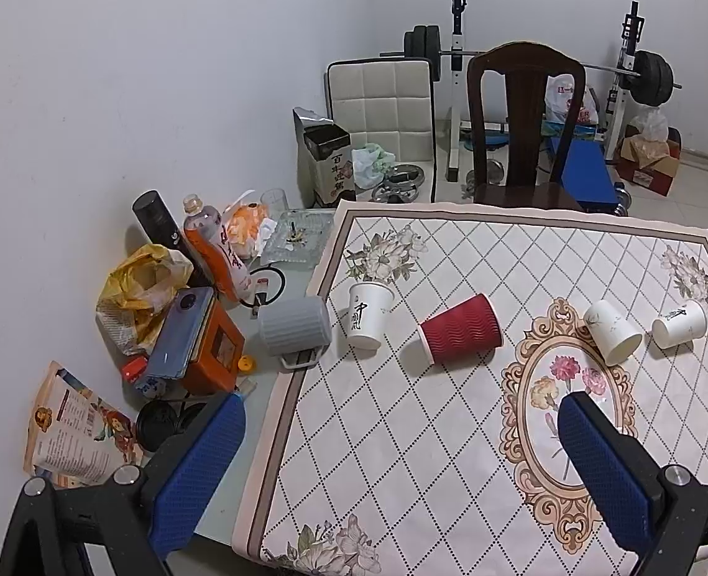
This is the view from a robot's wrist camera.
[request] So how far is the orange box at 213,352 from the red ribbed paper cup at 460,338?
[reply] 36.3cm
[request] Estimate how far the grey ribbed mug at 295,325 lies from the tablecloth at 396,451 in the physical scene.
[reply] 23.3cm
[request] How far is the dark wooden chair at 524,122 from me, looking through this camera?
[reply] 113.3cm
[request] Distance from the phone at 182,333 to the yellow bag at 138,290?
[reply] 11.1cm
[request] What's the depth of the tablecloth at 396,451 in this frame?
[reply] 48.5cm
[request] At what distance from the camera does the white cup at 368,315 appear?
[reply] 57.1cm
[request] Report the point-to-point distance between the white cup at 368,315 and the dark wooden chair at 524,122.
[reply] 100.1cm
